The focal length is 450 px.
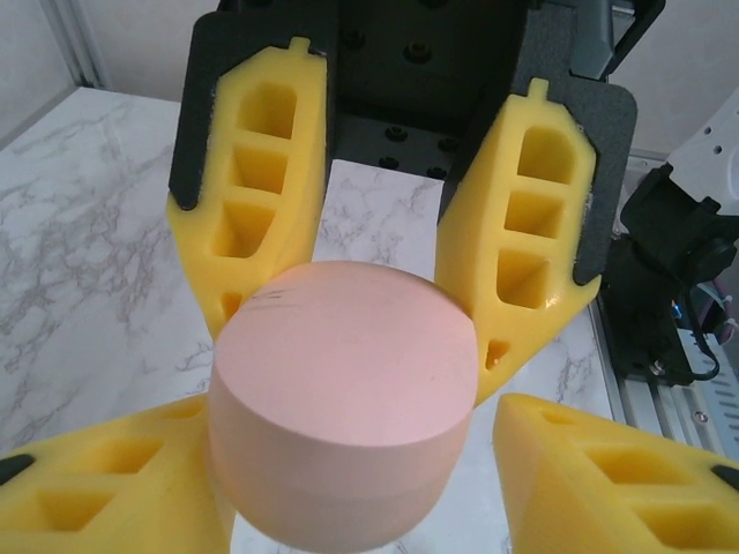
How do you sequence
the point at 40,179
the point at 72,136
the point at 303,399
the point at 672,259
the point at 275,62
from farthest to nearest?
1. the point at 72,136
2. the point at 40,179
3. the point at 672,259
4. the point at 275,62
5. the point at 303,399

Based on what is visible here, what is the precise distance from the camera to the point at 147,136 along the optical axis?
60.0cm

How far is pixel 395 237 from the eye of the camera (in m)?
0.51

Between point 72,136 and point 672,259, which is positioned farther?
point 72,136

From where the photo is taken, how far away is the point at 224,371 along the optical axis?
6.2 centimetres

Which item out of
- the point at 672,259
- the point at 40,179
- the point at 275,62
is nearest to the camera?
the point at 275,62

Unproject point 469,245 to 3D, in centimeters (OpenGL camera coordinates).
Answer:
(2.1, 0.6, -9.0)

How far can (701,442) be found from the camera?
0.38 metres

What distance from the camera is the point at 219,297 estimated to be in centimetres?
8.3

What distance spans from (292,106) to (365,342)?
1.95 inches

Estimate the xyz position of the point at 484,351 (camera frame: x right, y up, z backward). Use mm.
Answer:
(22, -14, -85)

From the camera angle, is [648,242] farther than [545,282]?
Yes

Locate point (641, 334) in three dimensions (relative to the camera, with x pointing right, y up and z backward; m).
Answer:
(0.266, -0.055, -0.434)

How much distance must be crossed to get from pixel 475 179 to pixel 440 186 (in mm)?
500

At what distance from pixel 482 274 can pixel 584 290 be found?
21 millimetres

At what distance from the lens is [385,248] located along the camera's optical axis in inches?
19.62

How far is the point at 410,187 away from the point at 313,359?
1.740 ft

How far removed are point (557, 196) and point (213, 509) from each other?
0.272ft

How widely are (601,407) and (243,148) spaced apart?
40.9 cm

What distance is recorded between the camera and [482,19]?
9.6 centimetres

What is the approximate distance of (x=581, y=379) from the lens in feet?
1.35

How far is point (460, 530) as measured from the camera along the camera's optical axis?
31.8 centimetres

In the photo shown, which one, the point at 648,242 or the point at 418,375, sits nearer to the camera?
the point at 418,375
